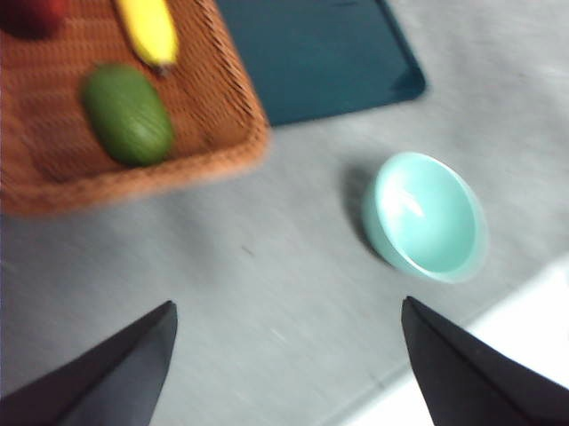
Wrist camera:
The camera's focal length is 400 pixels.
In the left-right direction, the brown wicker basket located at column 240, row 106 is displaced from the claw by 4 cm to the left.
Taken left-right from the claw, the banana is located 11 cm to the left.
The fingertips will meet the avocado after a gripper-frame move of 11 cm to the left, 4 cm up and 18 cm forward.
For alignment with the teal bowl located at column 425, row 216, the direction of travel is right.
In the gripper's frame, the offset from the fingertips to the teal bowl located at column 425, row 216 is 14 cm to the right, 8 cm down and 30 cm forward.
